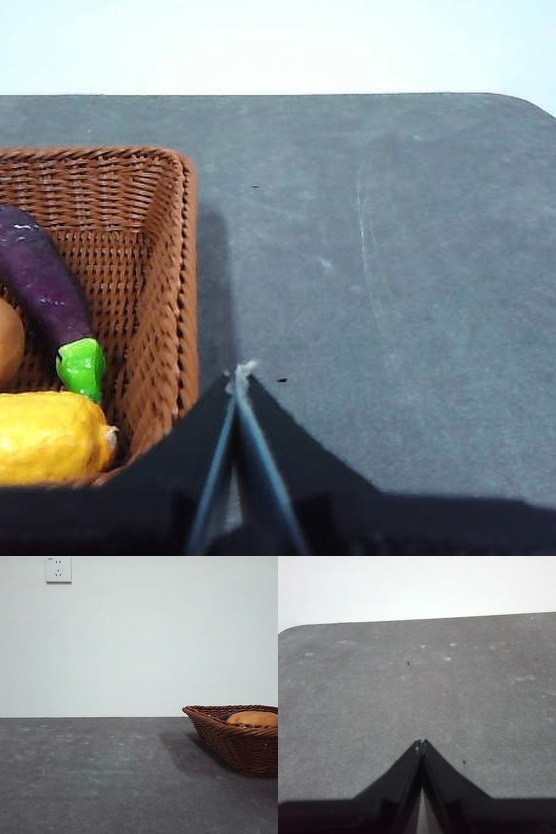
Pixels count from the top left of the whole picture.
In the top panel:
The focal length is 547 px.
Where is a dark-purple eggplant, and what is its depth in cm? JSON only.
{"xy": [40, 287], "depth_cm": 28.1}
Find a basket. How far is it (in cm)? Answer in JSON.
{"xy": [169, 282], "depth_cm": 25.5}
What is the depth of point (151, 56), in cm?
66.8
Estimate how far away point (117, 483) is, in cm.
7.7
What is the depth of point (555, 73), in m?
0.70
